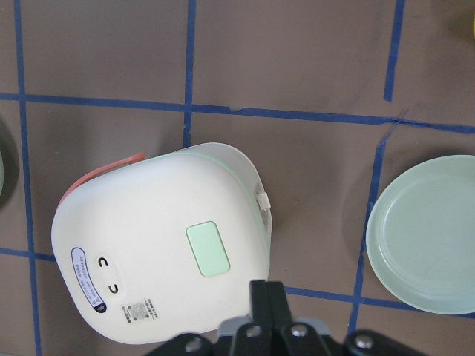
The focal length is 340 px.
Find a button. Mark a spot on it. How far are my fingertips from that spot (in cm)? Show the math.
Where the fingertips would meet: at (265, 304), depth: about 16.0 cm
Button: at (203, 235), depth: about 27.7 cm
Ahead = object depth - fingertip depth = 27.7 - 16.0 = 11.7 cm
Right of the fingertips: about -4.2 cm
Down from the fingertips: about -1.2 cm
Total distance = sqrt(ahead^2 + right^2 + down^2) = sqrt(11.7^2 + (-4.2)^2 + (-1.2)^2) = 12.5 cm
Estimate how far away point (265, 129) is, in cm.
43.6
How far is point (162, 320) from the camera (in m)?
0.30
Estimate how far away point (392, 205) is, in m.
0.42
